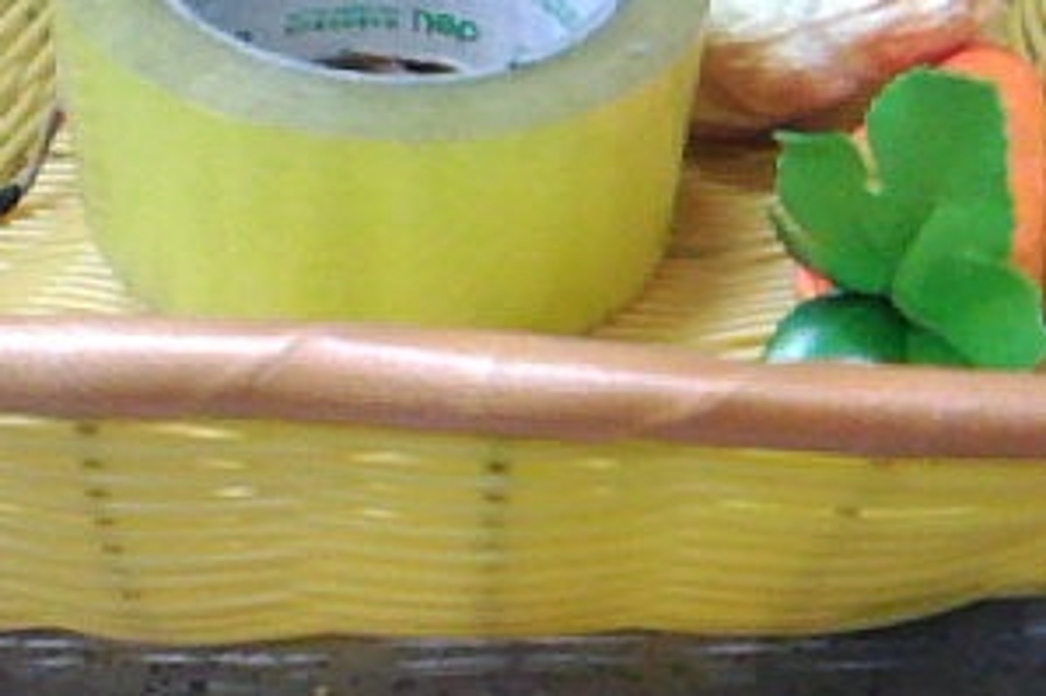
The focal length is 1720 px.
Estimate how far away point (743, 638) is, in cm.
23.9
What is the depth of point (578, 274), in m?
0.289
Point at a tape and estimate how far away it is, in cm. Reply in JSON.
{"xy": [379, 26], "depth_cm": 34.2}
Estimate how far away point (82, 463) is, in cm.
20.3
